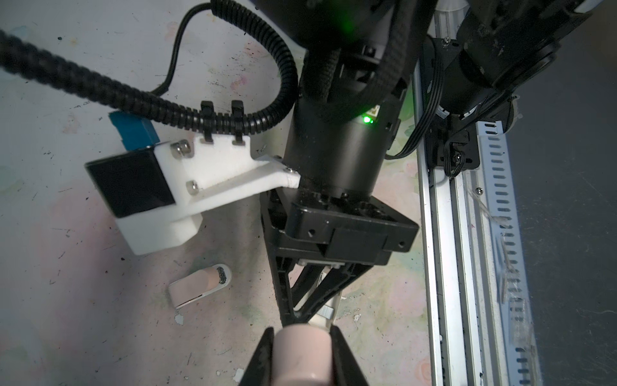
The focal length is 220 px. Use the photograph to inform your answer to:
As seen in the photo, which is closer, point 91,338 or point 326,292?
point 326,292

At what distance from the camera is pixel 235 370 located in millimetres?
250

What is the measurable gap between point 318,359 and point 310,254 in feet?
0.161

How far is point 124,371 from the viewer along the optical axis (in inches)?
9.68

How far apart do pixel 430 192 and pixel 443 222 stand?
4.1 centimetres

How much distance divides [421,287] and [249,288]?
21.8cm

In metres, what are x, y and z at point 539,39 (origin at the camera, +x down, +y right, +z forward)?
(-0.127, 0.189, 0.172)

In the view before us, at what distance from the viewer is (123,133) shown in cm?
9.5

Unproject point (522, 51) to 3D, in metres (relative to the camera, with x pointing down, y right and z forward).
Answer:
(-0.127, 0.189, 0.184)

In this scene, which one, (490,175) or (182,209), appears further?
(490,175)

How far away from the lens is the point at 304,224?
0.318 ft

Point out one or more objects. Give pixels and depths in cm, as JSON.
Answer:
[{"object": "stapler", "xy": [300, 354], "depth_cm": 7.2}]

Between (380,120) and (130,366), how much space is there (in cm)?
34.3

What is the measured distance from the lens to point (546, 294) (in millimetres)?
277

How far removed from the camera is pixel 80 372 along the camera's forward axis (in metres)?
0.244

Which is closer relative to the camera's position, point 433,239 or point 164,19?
point 433,239

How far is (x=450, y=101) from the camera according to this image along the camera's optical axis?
0.284 metres

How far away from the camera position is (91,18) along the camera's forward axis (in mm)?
329
